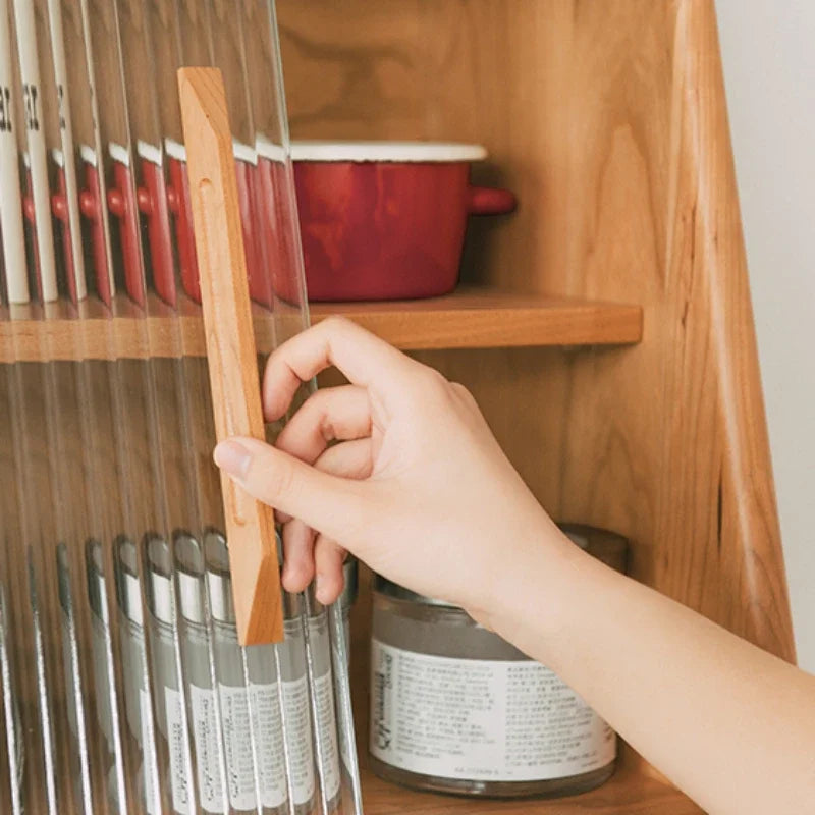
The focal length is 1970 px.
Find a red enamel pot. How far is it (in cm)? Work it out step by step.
Pixel: (386, 217)
Opposite edges: (301, 231), (512, 195)
Size in the image = √((512 - 301)² + (231 - 195)²) = 214 px
Actual size ≈ 10.9 cm
Depth = focal length × actual size / size in the image = 1970 × 10.9 / 214 = 100.3 cm
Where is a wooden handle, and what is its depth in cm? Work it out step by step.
Pixel: (231, 345)
Opposite edges: (199, 68), (260, 643)
Size in the image = √((260 - 199)² + (643 - 68)²) = 578 px
Actual size ≈ 24.9 cm
Depth = focal length × actual size / size in the image = 1970 × 24.9 / 578 = 84.9 cm
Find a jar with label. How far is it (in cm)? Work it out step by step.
Pixel: (473, 707)
Opposite edges: (371, 644), (599, 784)
Size in the image = √((599 - 371)² + (784 - 644)²) = 268 px
Actual size ≈ 13.6 cm
Depth = focal length × actual size / size in the image = 1970 × 13.6 / 268 = 100.0 cm
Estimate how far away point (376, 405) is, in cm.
88.5
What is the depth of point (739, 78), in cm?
126.1
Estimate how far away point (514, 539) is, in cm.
85.8
